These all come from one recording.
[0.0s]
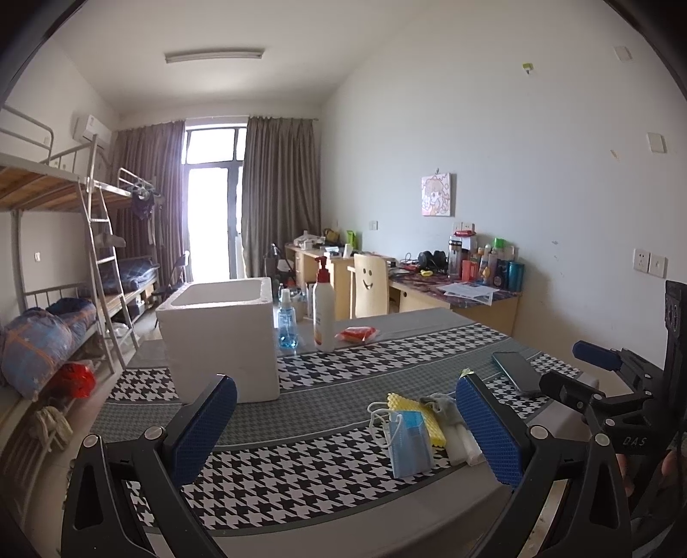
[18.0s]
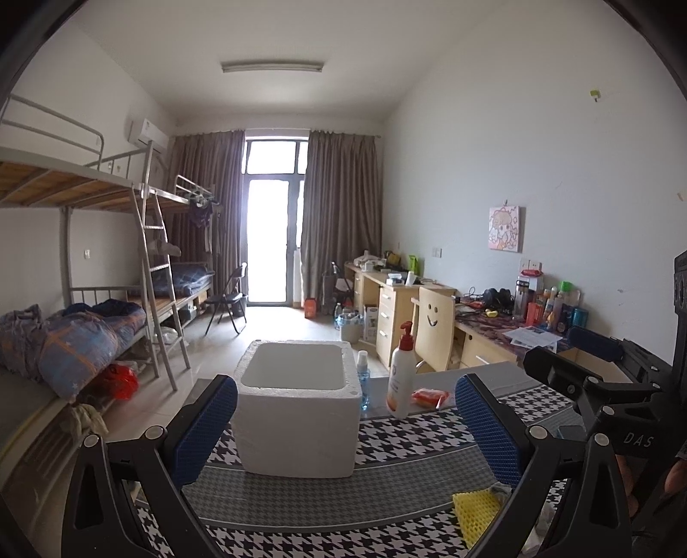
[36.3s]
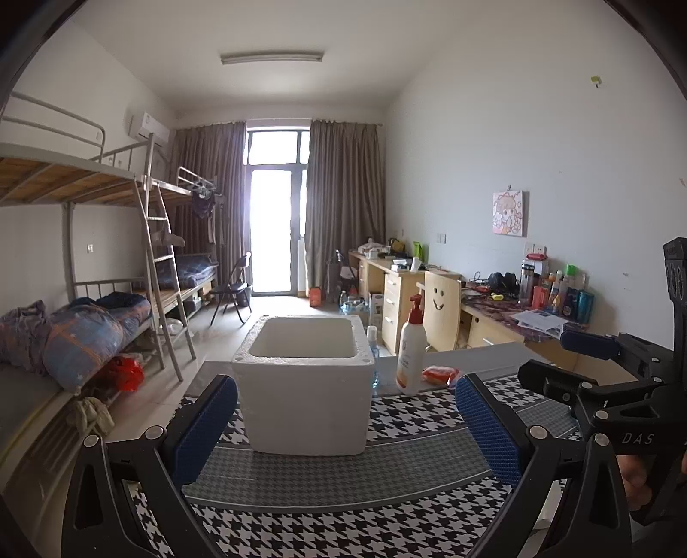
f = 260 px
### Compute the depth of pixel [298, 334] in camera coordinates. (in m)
Approximately 0.447 meters

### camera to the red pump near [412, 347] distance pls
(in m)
Approximately 0.472 meters

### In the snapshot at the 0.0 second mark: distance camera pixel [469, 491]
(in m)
Approximately 0.210 meters

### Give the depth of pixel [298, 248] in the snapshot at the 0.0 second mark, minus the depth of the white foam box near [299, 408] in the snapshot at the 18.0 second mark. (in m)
2.771 meters

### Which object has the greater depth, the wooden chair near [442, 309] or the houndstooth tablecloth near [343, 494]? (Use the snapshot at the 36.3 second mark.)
The wooden chair

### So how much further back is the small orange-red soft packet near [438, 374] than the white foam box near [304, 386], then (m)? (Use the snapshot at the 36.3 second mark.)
Approximately 0.229 meters

